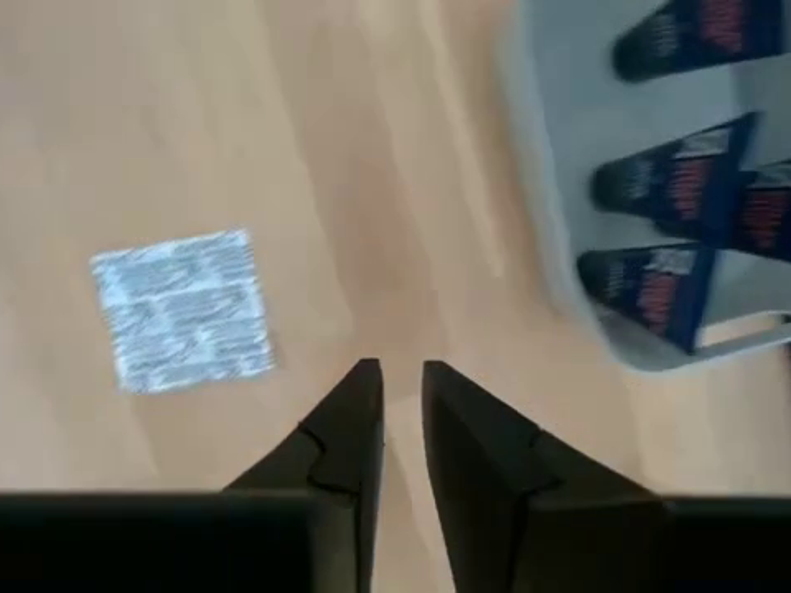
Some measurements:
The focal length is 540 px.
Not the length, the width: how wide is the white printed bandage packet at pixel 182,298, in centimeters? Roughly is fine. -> 9 centimeters
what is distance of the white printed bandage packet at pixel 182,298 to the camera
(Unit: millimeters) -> 307 millimeters
